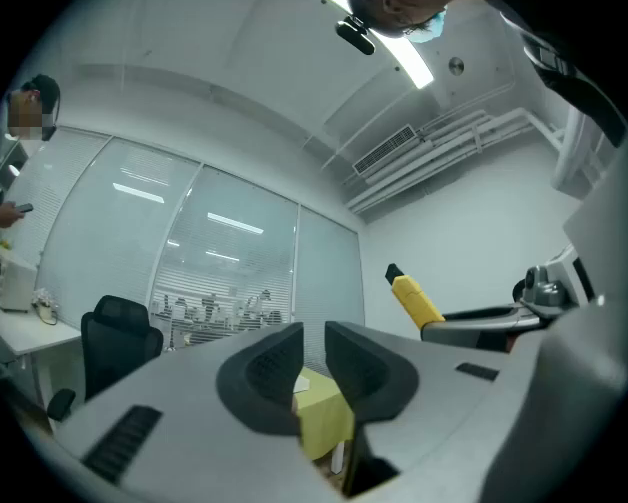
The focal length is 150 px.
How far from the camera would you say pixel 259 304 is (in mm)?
1094

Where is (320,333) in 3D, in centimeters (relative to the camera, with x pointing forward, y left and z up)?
(133.3, -6.3, -78.3)

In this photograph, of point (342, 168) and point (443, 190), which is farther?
point (342, 168)

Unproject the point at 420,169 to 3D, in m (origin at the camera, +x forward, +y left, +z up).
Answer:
(1.569, -1.378, 1.057)

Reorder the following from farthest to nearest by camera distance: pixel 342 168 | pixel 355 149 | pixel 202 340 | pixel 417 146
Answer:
pixel 342 168 → pixel 355 149 → pixel 417 146 → pixel 202 340

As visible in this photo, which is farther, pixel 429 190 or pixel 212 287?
pixel 429 190

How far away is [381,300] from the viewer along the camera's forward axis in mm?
1803

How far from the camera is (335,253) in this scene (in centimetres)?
180.4

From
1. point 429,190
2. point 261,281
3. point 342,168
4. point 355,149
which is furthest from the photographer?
point 342,168

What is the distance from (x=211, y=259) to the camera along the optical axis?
0.967 metres

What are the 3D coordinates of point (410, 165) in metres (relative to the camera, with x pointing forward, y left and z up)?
(1.554, -1.215, 1.079)

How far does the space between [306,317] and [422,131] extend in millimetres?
2583

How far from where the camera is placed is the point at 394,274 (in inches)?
6.60

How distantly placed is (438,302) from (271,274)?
5.667ft

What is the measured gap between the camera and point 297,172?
1.836 metres

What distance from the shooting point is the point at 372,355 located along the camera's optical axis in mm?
61

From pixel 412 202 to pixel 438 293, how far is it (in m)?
1.376

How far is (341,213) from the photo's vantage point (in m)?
2.147

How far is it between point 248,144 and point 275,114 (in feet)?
2.398

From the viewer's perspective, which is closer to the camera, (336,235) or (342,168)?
(336,235)

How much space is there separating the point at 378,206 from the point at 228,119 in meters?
2.629

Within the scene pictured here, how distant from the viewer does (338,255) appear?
1.830 meters

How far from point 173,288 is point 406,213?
2.738 m
